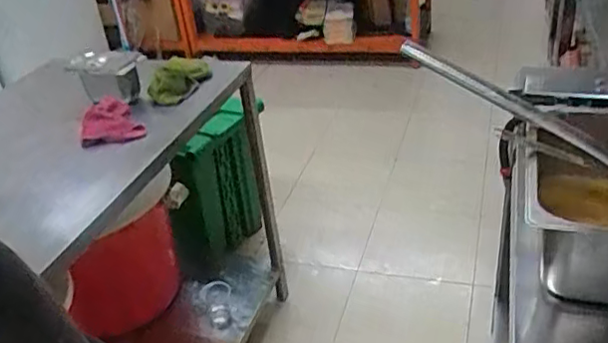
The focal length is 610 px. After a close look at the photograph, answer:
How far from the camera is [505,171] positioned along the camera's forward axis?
1.230m

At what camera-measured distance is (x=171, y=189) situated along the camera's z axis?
180.4cm

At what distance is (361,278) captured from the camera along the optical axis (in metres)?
2.118

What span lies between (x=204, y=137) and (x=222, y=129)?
0.070m

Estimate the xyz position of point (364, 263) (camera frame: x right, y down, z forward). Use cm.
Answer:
(21.2, 32.4, 214.1)

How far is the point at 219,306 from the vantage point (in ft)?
5.907

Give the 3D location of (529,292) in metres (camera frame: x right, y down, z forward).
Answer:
(0.315, 0.169, 0.850)

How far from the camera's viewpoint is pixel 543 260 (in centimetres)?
79.8

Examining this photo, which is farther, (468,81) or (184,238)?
(184,238)

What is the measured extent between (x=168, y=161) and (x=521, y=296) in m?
1.132

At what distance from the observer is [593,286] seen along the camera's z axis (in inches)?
30.73

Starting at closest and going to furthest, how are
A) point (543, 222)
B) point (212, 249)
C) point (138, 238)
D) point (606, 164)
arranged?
point (543, 222), point (606, 164), point (138, 238), point (212, 249)

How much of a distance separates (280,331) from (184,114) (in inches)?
32.54

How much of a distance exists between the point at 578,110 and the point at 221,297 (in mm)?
1173

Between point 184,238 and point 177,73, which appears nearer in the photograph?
point 177,73

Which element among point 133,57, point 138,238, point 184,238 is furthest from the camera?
point 184,238

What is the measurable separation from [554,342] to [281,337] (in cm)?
115.4

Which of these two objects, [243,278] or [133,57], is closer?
[133,57]

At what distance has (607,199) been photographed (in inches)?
37.79

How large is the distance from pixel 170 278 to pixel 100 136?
49.3 cm

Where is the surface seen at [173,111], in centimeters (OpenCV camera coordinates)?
(-30.9, -14.3, 144.6)

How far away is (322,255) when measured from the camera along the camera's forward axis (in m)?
2.328

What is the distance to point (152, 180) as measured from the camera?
5.570 ft
